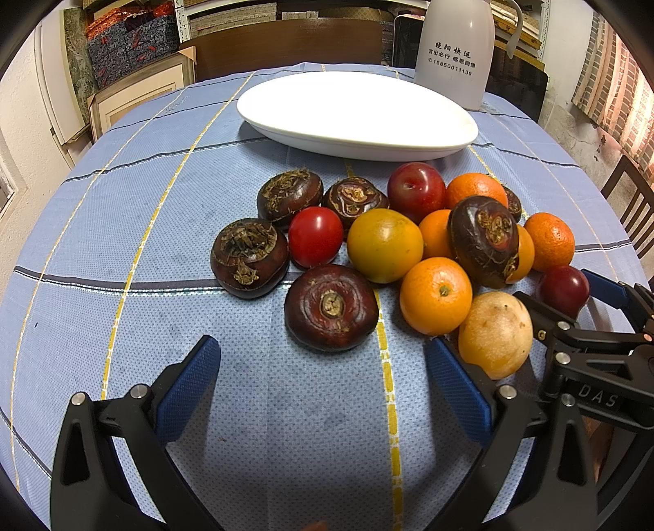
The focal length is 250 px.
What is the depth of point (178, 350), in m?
0.109
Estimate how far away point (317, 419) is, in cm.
9.5
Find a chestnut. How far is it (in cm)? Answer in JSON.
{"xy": [330, 305], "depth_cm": 10.4}
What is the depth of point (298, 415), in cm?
9.6
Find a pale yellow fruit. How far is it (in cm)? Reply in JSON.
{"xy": [496, 334], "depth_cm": 8.6}
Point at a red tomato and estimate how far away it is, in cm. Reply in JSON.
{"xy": [316, 227], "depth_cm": 12.1}
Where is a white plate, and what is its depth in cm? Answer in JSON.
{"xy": [350, 115], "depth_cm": 24.7}
